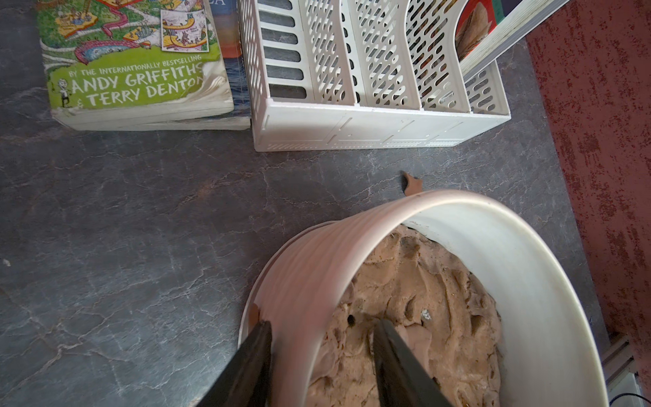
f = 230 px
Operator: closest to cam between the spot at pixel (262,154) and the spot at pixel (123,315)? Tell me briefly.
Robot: It's the spot at pixel (123,315).
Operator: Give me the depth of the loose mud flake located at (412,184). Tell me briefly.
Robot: Depth: 333 mm.
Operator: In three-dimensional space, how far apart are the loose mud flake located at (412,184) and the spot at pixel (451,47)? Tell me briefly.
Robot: About 167 mm.
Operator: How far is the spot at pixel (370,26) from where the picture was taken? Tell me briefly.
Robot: 307 mm.
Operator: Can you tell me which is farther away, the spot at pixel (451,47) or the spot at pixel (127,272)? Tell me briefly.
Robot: It would be the spot at pixel (451,47).
